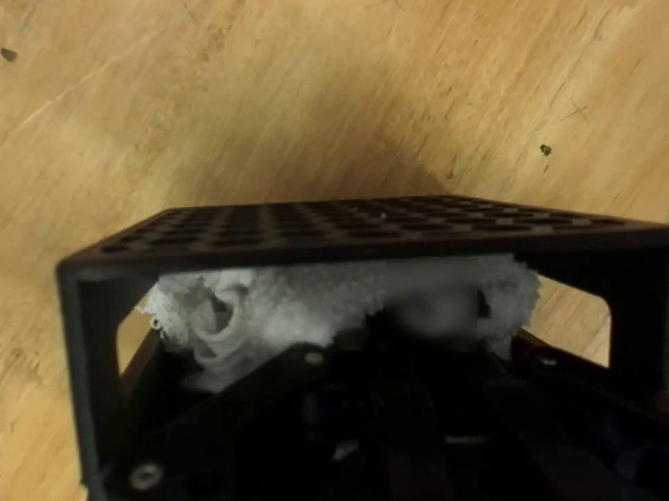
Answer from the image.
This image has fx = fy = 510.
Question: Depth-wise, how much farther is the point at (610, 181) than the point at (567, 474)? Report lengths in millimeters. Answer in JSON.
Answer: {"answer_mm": 180}

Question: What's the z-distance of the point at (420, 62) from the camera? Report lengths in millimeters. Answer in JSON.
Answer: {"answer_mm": 235}

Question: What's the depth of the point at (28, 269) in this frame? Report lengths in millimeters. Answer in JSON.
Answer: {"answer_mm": 222}

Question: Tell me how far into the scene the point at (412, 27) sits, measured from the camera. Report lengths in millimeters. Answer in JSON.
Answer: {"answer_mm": 232}

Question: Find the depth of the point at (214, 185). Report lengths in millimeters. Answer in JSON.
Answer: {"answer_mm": 229}

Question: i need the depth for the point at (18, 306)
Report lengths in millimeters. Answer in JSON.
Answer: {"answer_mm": 224}

